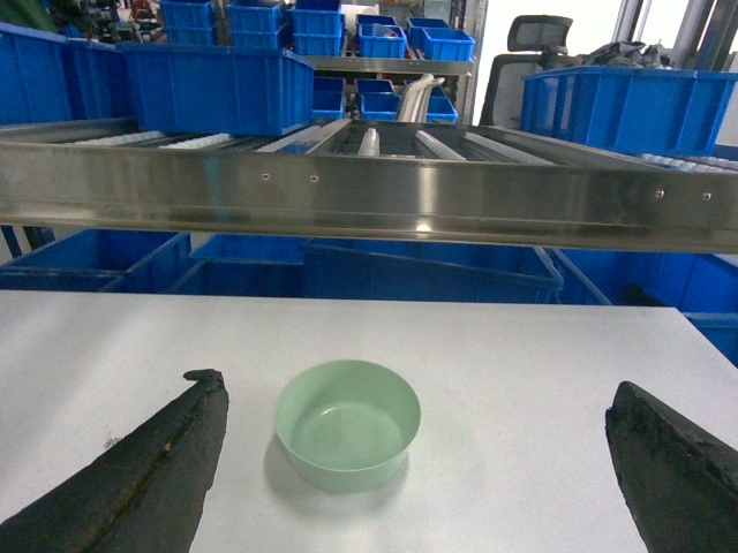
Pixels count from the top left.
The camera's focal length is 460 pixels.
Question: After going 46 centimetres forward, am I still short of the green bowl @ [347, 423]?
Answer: no

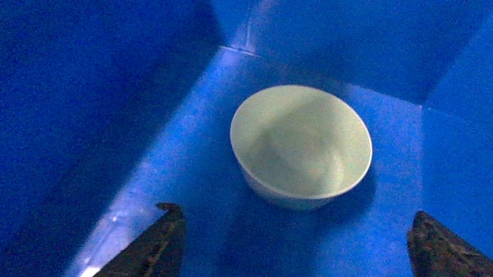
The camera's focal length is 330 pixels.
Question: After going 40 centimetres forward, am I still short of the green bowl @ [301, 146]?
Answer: no

